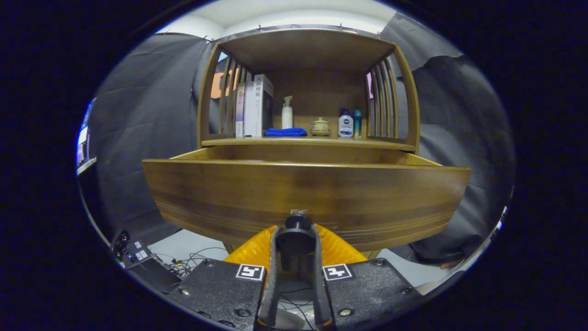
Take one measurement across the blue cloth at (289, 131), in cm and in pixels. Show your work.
Real size ≈ 13.8 cm
Edge pixels: (266, 131), (306, 131)
Size in pixels = 306 - 266 = 40 px
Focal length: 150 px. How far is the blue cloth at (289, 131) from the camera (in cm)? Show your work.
Distance = focal length · real size / size in pixels = 150 · 13.8 / 40 = 51.8 cm
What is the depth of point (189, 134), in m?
0.898
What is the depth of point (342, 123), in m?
0.570
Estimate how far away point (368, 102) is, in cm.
53.3
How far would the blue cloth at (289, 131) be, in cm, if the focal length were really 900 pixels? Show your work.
Distance = focal length · real size / size in pixels = 900 · 13.8 / 40 = 310.5 cm
